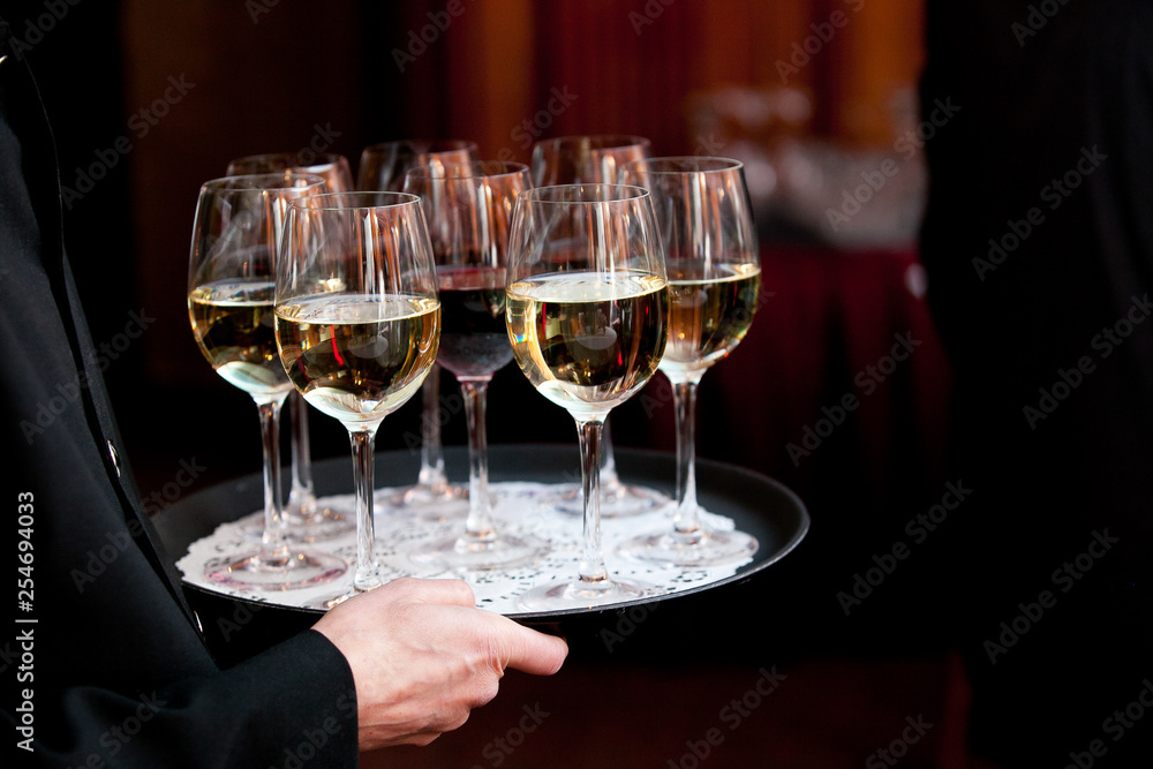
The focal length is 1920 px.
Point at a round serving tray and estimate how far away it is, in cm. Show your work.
Pixel: (504, 462)
Edge pixels: (163, 536), (799, 499)
Apparent size = √((799 − 163)² + (536 − 499)²) = 637 px
Physical size ≈ 36.4 cm
Distance = focal length × physical size / apparent size = 1920 × 36.4 / 637 = 109.7 cm
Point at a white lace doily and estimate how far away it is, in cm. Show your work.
Pixel: (485, 583)
Edge pixels: (181, 560), (744, 560)
Apparent size = 744 − 181 = 563 px
Physical size ≈ 30.3 cm
Distance = focal length × physical size / apparent size = 1920 × 30.3 / 563 = 103.3 cm
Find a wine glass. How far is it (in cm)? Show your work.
Pixel: (586, 333)
Edge pixels: (586, 185), (589, 603)
Apparent size = √((589 − 586)² + (603 − 185)²) = 418 px
Physical size ≈ 19.6 cm
Distance = focal length × physical size / apparent size = 1920 × 19.6 / 418 = 90.0 cm
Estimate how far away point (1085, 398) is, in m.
1.195
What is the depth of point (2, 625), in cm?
80.4
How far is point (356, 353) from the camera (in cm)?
88.9
